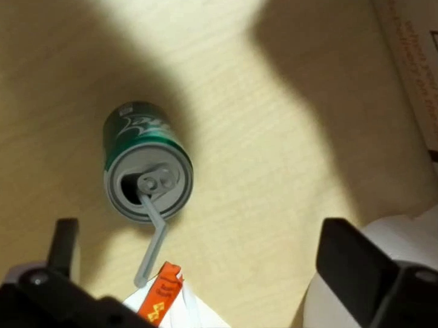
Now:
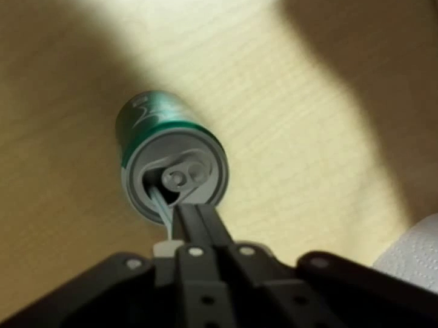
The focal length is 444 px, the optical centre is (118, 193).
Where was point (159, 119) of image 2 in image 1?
[139, 132]
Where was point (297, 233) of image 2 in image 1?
[259, 230]
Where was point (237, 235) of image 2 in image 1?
[207, 230]
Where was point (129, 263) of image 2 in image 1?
on the gripper
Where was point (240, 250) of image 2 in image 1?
on the gripper
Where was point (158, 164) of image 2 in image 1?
[135, 170]
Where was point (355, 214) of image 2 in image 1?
[311, 216]
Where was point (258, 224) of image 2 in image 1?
[225, 221]
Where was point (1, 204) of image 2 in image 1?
out of view
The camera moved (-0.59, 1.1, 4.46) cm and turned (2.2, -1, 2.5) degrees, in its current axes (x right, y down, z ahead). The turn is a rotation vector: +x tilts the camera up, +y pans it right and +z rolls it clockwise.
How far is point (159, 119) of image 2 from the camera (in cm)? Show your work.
Match in image 1: (139, 132)
Lens distortion: small
With the camera's turn undone = (139, 132) rotated by (-2.2, 1, -2.5) degrees = (144, 148)
Parallax in y = 148 - 119 = 29 px
Pixels from centre = 148 - 193 = -45 px
Depth = (focal length * move down - pixels from centre * move ahead) / parallax = (444 * 1.1 - (-45) * 4.46) / 29 = (488.4 - (-200.7)) / 29 = 689.1 / 29 = 23.8 cm
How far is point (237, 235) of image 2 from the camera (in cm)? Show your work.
Match in image 1: (207, 230)
Lens distortion: small
With the camera's turn undone = (207, 230) rotated by (-2.2, 1, -2.5) degrees = (217, 243)
Parallax in x = 217 - 237 = -20 px
Pixels from centre = 217 - 118 = 99 px
Depth = (focal length * move right - pixels from centre * move ahead) / parallax = (444 * (-0.59) - 99 * 4.46) / (-20) = (-261.96 - 441.54) / (-20) = -703.5 / (-20) = 35.2 cm
